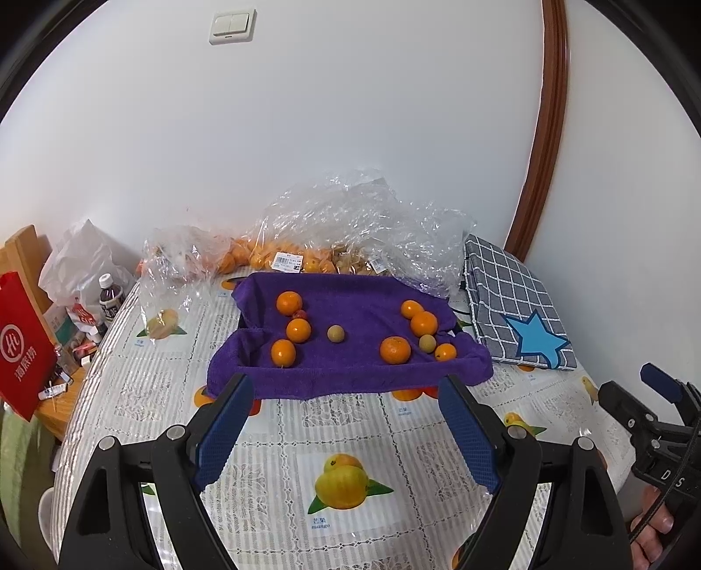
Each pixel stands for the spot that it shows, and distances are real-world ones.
[INFO] point-to-point distance the spot at <180, 489>–the spot at <402, 123>: 0.64 meters
[INFO] the spot at <154, 495> vs the spot at <335, 319> closest: The spot at <154, 495>
[INFO] depth to the spot at <402, 123>: 0.48 meters
[INFO] viewer distance to the spot at <212, 142>: 0.43 meters
[INFO] distance from the spot at <154, 495> to the spot at <212, 142>: 0.60 meters
[INFO] 3D dist the spot at <384, 430> to the spot at <335, 319>: 0.19 meters
[INFO] the spot at <384, 430> range from camera: 0.29 meters
[INFO] the spot at <484, 475> range from camera: 0.06 meters
